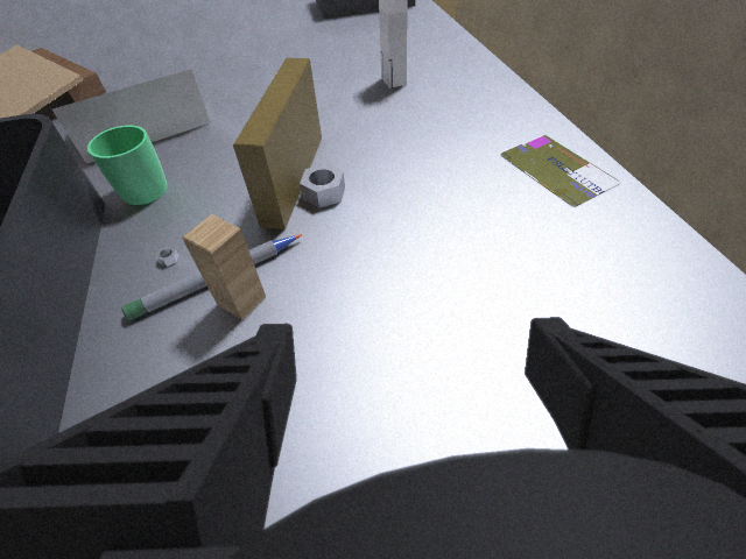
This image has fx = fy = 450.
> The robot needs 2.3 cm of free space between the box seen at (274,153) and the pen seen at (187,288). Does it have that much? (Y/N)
N
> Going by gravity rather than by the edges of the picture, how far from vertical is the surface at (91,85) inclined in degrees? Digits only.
0
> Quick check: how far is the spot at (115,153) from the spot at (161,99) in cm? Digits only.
7.7
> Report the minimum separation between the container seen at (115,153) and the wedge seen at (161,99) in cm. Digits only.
5.1
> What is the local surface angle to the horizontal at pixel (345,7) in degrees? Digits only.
90
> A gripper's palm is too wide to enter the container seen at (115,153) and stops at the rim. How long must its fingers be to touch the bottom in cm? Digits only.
4.5
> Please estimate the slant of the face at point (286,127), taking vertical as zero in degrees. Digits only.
0
